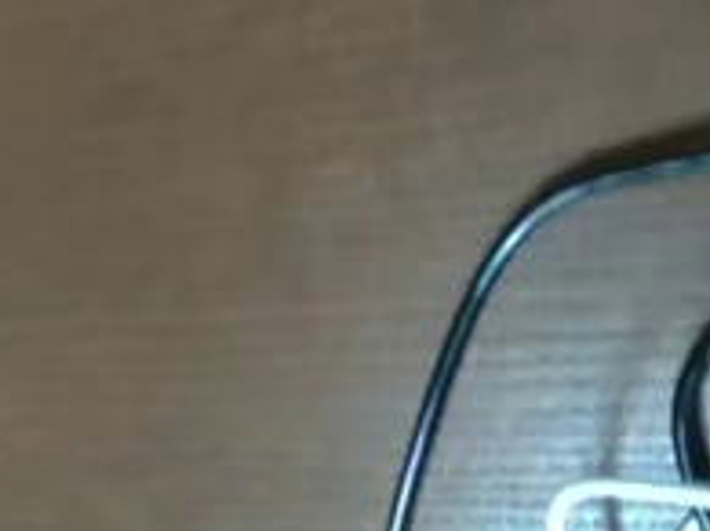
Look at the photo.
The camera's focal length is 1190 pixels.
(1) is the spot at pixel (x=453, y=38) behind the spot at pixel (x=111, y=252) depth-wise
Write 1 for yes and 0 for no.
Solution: 0
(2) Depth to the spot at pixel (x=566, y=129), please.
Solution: 0.215 m
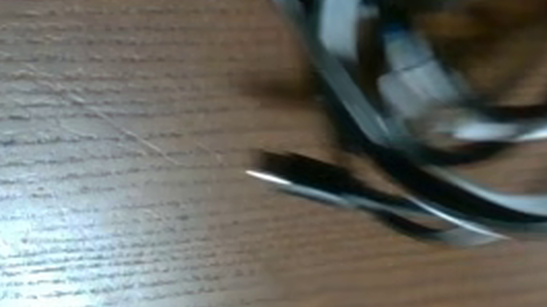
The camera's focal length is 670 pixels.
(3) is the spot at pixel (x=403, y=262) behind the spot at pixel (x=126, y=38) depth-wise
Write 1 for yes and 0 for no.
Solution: 1
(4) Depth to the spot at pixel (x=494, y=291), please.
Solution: 0.245 m
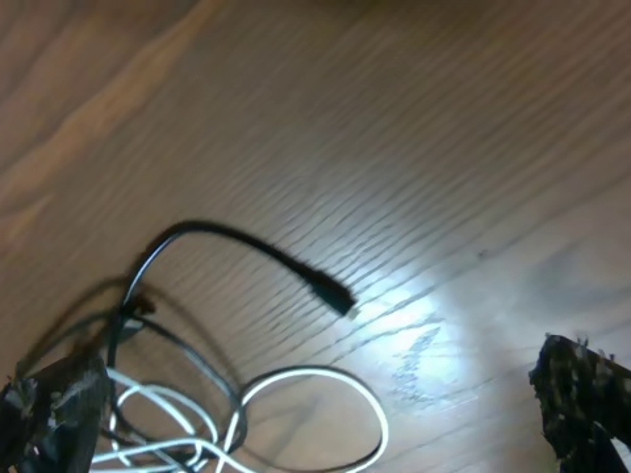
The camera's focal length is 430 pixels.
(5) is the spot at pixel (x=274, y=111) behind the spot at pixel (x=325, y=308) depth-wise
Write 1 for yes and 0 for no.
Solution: 0
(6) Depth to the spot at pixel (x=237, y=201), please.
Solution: 0.211 m
